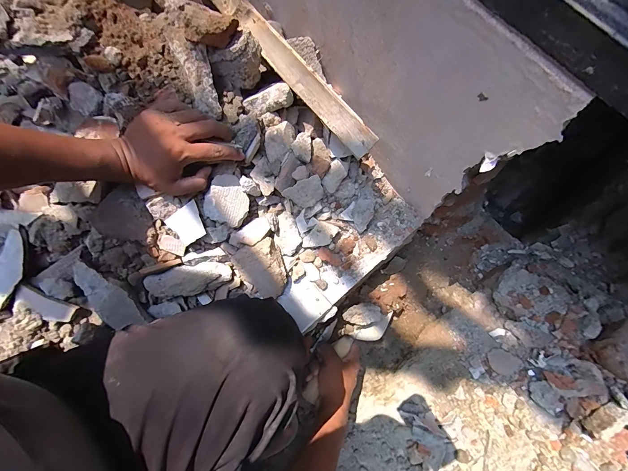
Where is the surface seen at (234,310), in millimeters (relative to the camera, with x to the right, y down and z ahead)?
(-83, 78, 311)

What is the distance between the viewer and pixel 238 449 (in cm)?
29.7

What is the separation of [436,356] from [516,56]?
499 millimetres

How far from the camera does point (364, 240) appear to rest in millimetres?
560

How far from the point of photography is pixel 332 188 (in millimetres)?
542

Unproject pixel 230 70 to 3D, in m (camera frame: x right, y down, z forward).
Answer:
(-0.129, -0.257, 0.465)

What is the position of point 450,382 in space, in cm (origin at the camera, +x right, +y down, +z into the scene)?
(24.5, 26.3, 53.6)

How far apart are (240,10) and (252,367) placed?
0.51 m

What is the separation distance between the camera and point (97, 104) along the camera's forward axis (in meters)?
0.47

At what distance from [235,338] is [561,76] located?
1.147 feet

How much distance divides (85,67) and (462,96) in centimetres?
52.6

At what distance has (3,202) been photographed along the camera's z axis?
460mm

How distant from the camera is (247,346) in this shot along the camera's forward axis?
27.7cm

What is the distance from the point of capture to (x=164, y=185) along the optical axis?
442 mm

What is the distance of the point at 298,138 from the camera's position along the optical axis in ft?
1.64

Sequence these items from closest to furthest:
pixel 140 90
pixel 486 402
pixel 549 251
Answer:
pixel 140 90, pixel 486 402, pixel 549 251

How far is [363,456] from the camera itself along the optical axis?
20.47 inches

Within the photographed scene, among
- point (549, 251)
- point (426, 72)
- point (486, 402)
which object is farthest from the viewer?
point (549, 251)

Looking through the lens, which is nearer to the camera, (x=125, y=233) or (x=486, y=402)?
(x=125, y=233)

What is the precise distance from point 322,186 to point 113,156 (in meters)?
0.32

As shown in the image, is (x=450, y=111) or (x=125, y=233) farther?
(x=125, y=233)

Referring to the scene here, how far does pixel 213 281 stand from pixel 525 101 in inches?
18.57

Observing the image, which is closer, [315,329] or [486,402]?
[486,402]
